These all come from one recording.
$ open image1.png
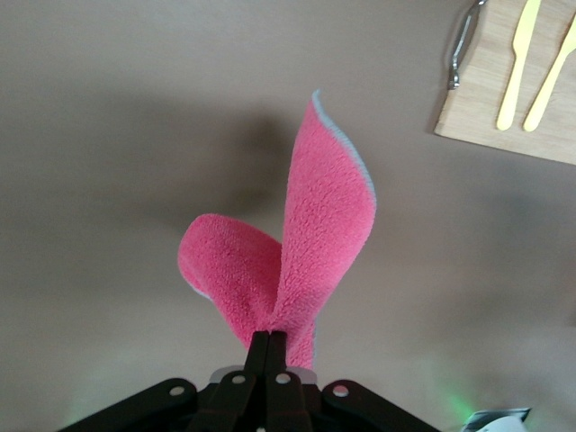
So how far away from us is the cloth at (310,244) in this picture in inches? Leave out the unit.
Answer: 6.4
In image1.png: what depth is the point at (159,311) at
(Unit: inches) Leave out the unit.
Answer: 20.0
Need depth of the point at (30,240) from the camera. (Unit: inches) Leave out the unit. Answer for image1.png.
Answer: 16.6
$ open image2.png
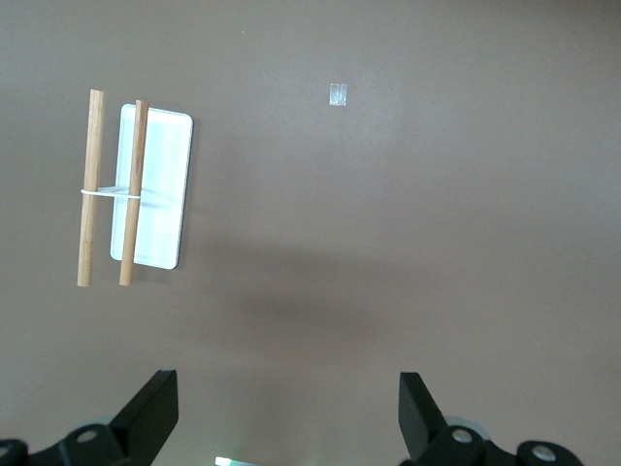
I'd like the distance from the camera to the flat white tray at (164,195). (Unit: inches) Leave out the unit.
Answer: 22.7
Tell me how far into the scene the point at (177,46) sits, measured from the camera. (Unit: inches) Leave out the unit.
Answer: 21.3
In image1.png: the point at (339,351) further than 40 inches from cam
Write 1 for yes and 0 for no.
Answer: 0
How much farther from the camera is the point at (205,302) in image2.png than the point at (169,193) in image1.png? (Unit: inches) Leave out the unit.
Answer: 6.8
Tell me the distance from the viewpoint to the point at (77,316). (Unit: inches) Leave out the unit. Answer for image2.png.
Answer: 24.4
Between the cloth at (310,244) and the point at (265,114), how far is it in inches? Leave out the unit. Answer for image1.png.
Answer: 11.7
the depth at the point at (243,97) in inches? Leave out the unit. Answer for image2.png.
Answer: 21.7
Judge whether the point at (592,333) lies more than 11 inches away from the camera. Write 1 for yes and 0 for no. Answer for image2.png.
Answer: 1
